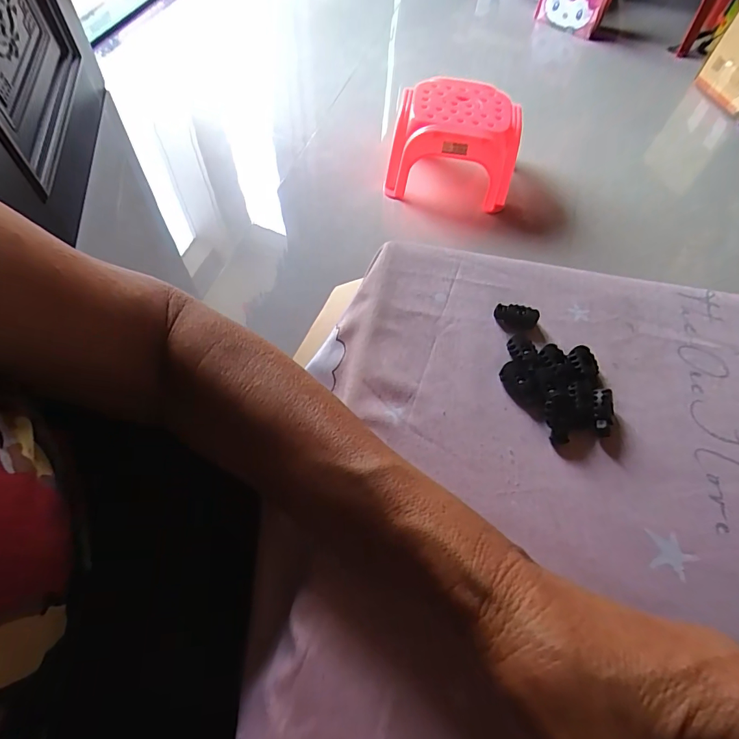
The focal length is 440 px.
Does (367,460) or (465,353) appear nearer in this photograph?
(367,460)

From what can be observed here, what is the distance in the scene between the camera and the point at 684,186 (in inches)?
53.74

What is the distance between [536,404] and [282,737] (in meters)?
0.204

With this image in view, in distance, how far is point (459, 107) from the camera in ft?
3.342

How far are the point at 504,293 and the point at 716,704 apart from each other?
24.1cm

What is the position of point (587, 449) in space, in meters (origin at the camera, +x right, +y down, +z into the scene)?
(0.126, 0.046, 0.254)

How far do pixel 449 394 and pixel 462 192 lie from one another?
0.977 metres

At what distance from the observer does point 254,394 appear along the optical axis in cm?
20.9

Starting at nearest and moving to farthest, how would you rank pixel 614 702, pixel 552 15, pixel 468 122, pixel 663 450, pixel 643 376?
pixel 614 702 < pixel 663 450 < pixel 643 376 < pixel 468 122 < pixel 552 15

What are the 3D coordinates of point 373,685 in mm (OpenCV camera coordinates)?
(2, 137, 191)

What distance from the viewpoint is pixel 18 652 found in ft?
0.441

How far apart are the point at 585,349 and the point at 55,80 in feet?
4.301

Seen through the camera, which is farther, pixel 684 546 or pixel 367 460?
pixel 684 546

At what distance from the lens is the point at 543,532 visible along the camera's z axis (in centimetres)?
22.8

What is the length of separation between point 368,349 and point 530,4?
2.065 metres

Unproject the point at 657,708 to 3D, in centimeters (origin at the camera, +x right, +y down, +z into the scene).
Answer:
(8.3, 9.8, 12.8)

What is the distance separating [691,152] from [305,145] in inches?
47.40

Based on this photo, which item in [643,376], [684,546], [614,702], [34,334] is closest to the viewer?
[614,702]

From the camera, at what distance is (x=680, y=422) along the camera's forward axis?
267 mm

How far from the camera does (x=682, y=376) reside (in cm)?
28.4

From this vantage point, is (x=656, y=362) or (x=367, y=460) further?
(x=656, y=362)

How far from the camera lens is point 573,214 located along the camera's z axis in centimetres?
116.4

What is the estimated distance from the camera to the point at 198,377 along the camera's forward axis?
0.700 feet
